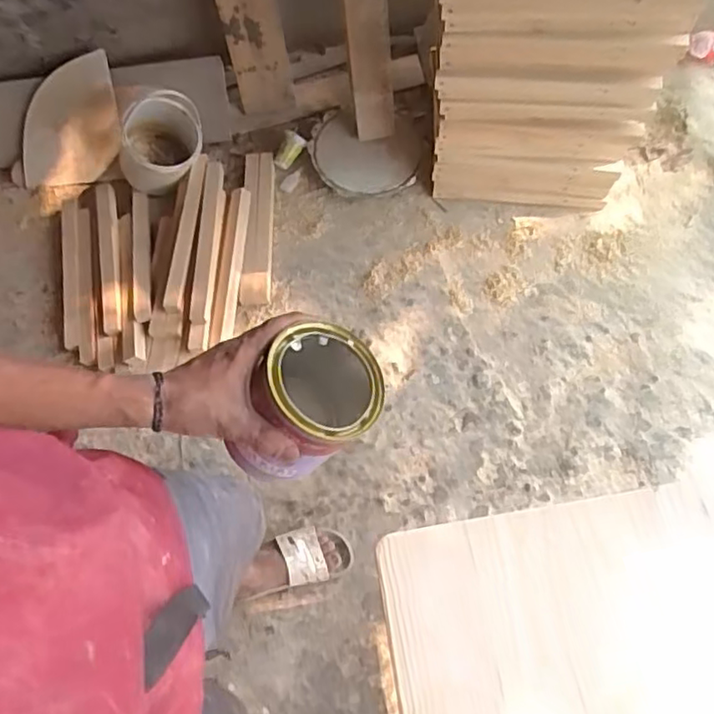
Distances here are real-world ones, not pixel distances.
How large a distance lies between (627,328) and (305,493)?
0.828 m

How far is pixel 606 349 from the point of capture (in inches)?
57.05

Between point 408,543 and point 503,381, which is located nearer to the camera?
point 408,543

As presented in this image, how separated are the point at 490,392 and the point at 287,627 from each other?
2.112 ft

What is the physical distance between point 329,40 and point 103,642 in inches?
68.93

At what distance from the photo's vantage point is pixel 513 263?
1.541 m

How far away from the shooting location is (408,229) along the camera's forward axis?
1592mm

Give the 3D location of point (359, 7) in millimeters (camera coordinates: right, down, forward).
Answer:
(6, -784, 1378)

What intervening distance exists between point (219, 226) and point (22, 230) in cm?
52.7

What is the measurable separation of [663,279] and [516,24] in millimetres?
751

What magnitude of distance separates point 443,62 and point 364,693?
1.213 metres

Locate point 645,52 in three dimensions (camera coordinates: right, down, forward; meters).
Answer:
(0.529, -0.558, 1.124)

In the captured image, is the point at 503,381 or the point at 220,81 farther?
the point at 220,81

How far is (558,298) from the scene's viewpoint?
1.504 metres

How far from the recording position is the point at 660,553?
0.577 metres

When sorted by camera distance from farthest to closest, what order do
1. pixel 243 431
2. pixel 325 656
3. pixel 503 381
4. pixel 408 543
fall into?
pixel 503 381
pixel 325 656
pixel 408 543
pixel 243 431

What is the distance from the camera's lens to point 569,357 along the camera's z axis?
1.444 meters

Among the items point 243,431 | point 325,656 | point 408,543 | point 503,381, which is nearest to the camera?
point 243,431

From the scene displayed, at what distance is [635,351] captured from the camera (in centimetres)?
143.6

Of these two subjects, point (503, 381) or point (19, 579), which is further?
point (503, 381)

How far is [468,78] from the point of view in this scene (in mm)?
1238

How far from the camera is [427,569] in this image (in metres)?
0.593

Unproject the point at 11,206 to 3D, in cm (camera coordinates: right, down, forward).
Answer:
(-93.3, -40.7, 169.6)
